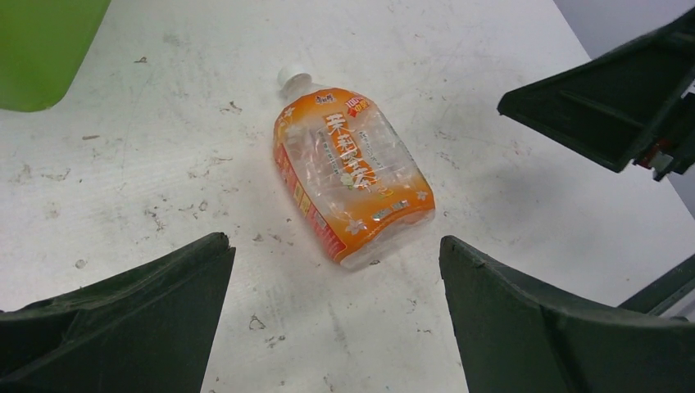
Query: If the green bin at pixel [49, 28] were knocked straight sideways toward the closer of the photo's left and right edges, which edge would it head for, right or left?
Result: left
Query: Could the gripper sweep through the whole right half of the photo and hit the part of the green bin at pixel [49, 28]?
Result: no
